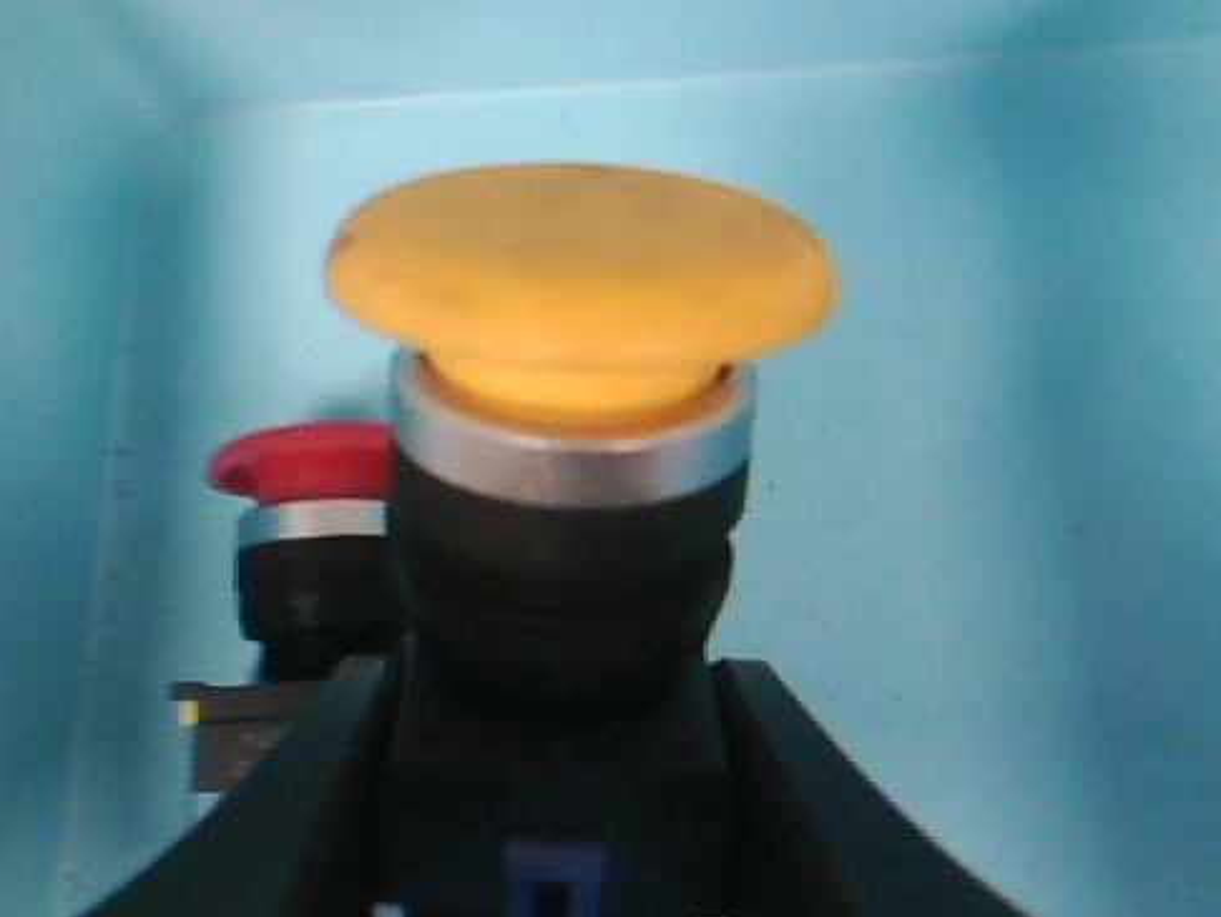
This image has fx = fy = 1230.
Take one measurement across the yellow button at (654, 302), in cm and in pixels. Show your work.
Real span ≈ 3.7 cm
Endpoints: (335, 302), (835, 302)
Apparent span = 835 − 335 = 500 px
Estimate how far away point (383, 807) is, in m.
0.096
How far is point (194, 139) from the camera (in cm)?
24.7
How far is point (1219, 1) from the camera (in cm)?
22.7
